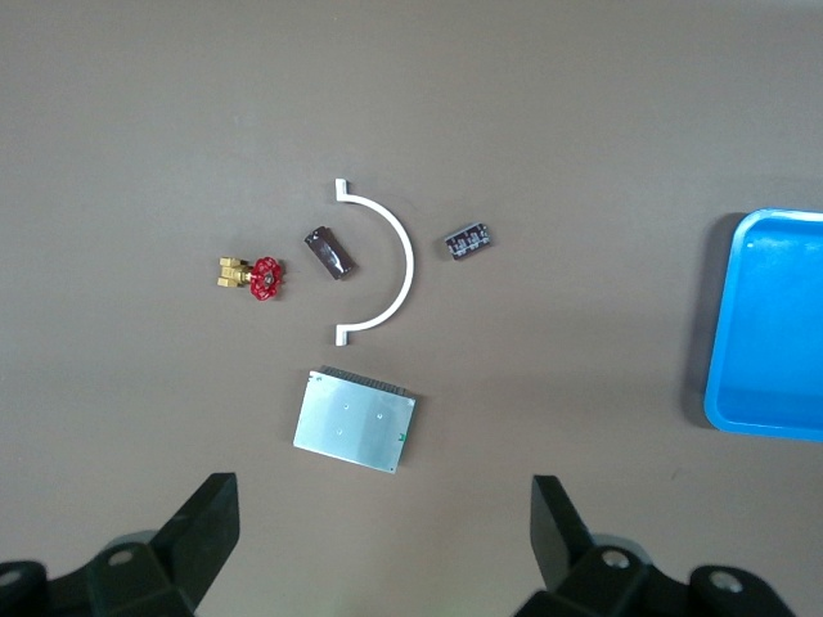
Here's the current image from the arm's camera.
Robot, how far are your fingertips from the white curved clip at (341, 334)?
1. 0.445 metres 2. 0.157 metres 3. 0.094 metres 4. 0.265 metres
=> 1. 0.445 metres
